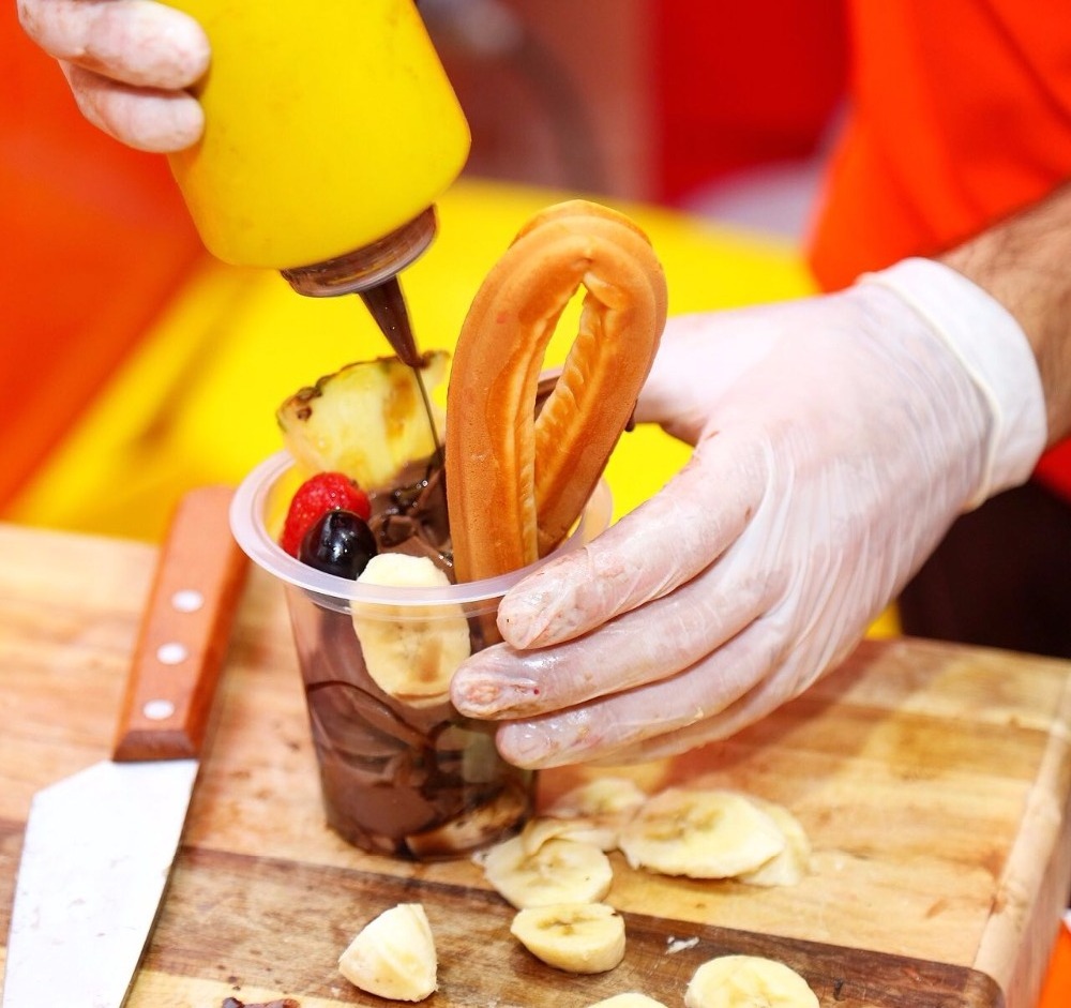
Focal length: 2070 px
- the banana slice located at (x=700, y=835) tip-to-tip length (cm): 4.2
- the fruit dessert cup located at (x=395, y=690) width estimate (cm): 8.9
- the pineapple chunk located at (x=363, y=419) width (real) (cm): 4.3
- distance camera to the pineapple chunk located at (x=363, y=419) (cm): 51.7
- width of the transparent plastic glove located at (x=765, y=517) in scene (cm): 8.5
